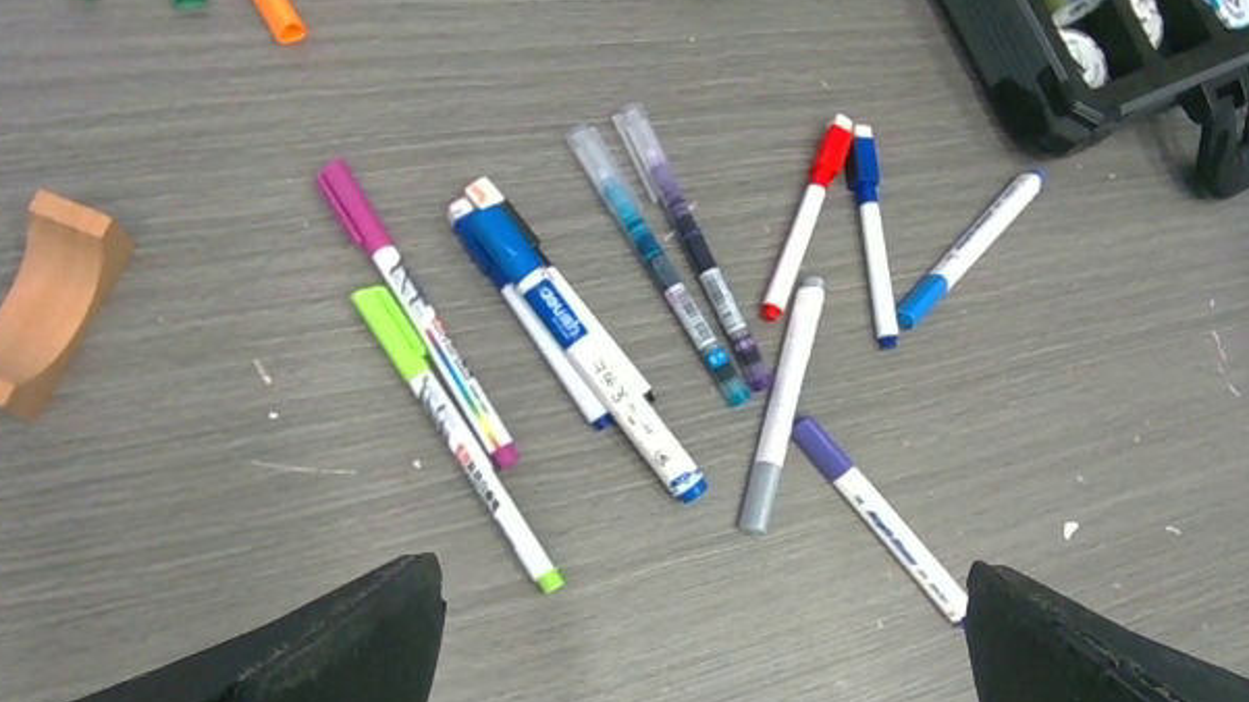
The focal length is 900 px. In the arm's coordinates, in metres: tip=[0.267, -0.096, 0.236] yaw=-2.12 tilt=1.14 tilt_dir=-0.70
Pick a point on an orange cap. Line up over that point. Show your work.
Orange cap: at (291, 30)
Going straight down, the gripper lands at: (539, 644)
Error right in the picture ≈ -0.114 m
Error up in the picture ≈ 0.244 m
Picture right, in the arm's axes = (cos(yaw), sin(yaw)) = (cos(-2.12), sin(-2.12)) = (-0.522, -0.853)
Picture up, in the arm's axes = (-sin(yaw), cos(yaw)) = (0.853, -0.522)
Move = error right × picture right + error up × picture up = -0.114 × (-0.522, -0.853) + 0.244 × (0.853, -0.522) = (0.268, -0.030) m
New position = tip + move = (0.267, -0.096) + (0.268, -0.030) = (0.535, -0.126) m
Distance to move = √(0.268² + (-0.030)²) = 0.270 m
Lined up before moving (within 0.02 m)? 0.270 ≥ 0.02, so no
